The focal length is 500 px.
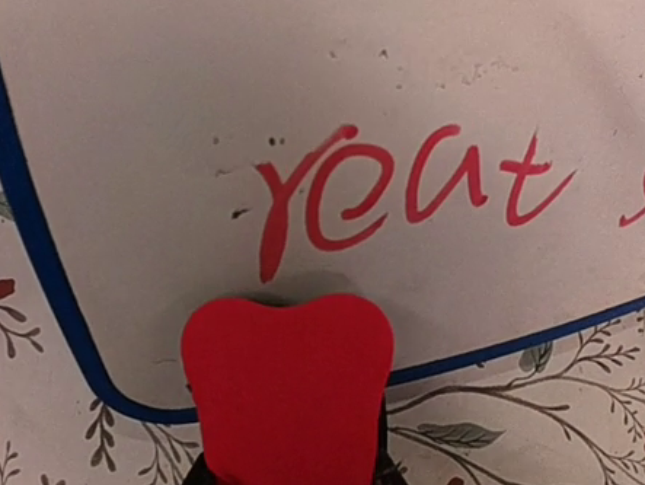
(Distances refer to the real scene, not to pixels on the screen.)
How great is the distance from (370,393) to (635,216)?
0.096 metres

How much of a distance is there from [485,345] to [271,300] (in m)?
0.066

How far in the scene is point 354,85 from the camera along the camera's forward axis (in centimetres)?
7.9

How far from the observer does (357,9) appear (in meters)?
0.072

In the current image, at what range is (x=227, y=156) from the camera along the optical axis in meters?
0.080

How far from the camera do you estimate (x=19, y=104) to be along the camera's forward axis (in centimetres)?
6.5

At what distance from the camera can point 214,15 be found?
0.218 ft

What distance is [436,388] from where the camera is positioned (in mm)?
152

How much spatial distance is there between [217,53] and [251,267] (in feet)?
0.135

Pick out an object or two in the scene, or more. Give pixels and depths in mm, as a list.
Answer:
- red block eraser [286,404]: 84 mm

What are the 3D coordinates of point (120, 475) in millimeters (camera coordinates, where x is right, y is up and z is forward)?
(-58, -69, 127)

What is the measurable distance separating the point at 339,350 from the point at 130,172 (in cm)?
4.6

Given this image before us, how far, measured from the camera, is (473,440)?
0.476 feet

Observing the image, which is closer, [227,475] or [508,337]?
[227,475]

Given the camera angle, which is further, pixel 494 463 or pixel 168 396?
pixel 494 463

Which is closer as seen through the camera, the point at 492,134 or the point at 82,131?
the point at 82,131

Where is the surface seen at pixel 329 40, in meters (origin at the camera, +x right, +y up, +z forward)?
(0.001, 0.032, 0.074)

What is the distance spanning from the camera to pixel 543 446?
5.75 inches
